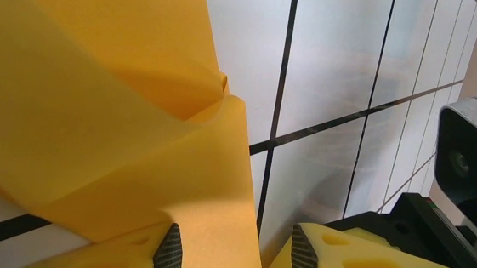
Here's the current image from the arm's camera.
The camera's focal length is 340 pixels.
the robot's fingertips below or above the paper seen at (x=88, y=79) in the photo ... below
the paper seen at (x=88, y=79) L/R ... left
